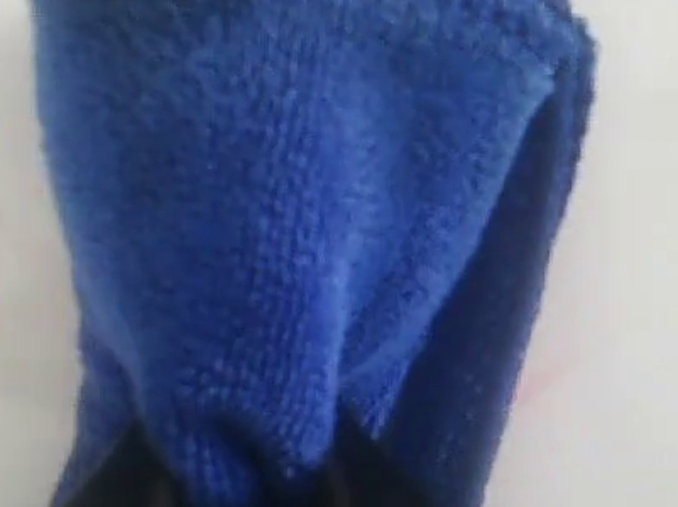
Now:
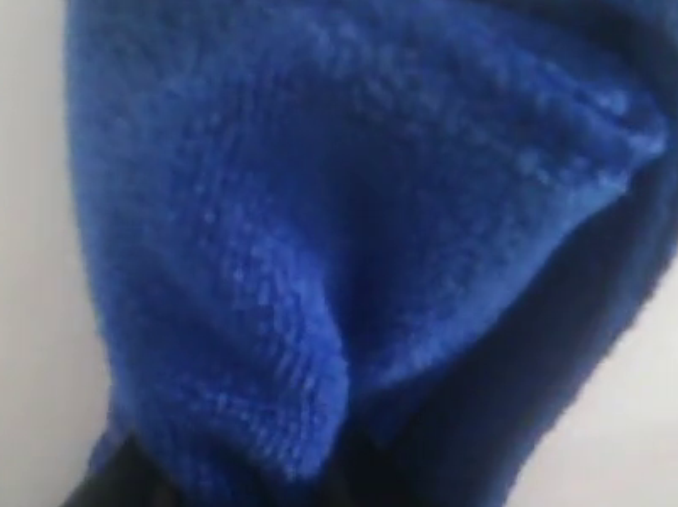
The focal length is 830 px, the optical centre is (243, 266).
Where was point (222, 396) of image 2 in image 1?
moved
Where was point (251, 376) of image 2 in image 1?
moved
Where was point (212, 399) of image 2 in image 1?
moved
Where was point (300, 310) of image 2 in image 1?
moved
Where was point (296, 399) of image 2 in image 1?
moved
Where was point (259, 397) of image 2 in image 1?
moved
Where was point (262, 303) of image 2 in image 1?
moved
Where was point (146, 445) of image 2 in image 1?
on the gripper
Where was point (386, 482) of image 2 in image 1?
on the gripper
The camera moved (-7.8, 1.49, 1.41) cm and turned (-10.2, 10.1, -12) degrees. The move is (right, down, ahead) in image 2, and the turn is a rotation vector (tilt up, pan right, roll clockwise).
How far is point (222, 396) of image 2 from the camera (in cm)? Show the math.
Same point in image 1: it moved, so can't triangulate
Estimated depth ≈ 9.7 cm
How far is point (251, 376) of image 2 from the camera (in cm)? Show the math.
Same point in image 1: it moved, so can't triangulate
Estimated depth ≈ 9.8 cm
